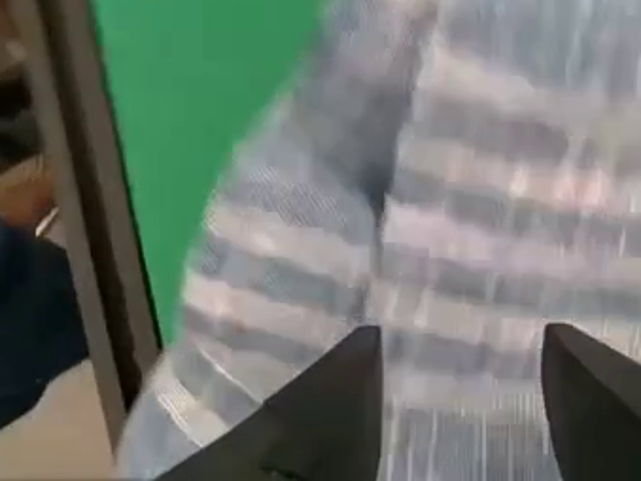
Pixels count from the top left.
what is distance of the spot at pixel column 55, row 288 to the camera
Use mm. 473 mm.
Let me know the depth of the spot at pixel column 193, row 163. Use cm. 17.1 cm.
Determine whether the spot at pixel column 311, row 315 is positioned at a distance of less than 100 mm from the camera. No.
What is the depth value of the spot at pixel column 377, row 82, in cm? 12.6 cm.
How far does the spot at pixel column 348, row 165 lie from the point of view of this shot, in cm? 13.0 cm.
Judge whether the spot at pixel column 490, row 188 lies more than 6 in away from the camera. No.
